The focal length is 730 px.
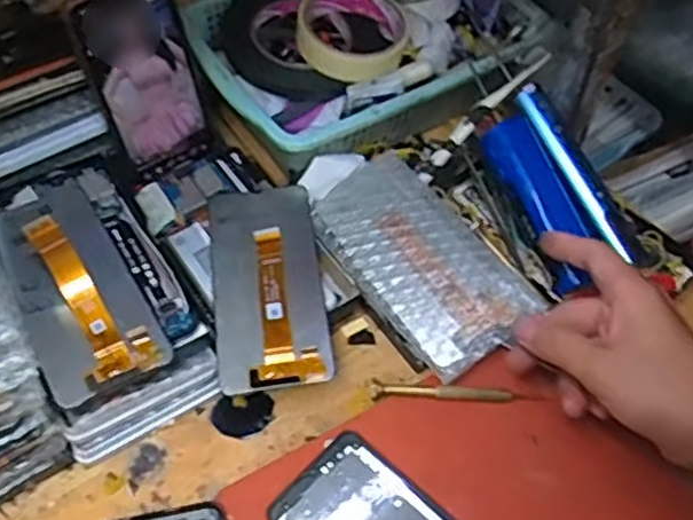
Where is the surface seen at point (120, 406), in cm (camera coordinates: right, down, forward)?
(-13.5, 8.7, 43.3)

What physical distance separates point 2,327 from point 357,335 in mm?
234

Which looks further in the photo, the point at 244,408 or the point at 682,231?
the point at 682,231

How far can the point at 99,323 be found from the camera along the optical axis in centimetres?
43.7

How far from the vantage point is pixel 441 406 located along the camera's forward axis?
0.468m

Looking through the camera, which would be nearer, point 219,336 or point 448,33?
point 219,336

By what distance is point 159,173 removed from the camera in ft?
1.793

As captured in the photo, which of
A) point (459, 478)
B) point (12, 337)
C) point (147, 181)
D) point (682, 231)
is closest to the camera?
point (12, 337)

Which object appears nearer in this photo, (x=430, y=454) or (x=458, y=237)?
(x=430, y=454)

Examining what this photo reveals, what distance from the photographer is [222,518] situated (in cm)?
42.7

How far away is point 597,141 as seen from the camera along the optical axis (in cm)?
73.2

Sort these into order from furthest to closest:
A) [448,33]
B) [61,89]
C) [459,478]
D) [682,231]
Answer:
[682,231]
[448,33]
[61,89]
[459,478]

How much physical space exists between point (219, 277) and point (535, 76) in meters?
0.279

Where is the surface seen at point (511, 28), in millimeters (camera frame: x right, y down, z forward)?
(137, -193, 611)

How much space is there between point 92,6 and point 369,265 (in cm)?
25.1

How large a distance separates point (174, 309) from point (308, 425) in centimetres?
11.3

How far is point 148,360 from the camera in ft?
1.409

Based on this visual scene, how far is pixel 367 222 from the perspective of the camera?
524 mm

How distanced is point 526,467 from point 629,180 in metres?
0.376

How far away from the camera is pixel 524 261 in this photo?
1.755ft

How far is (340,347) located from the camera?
50.2 centimetres

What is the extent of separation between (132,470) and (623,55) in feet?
2.204

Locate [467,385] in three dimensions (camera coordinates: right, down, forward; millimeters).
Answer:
(78, 81, 473)
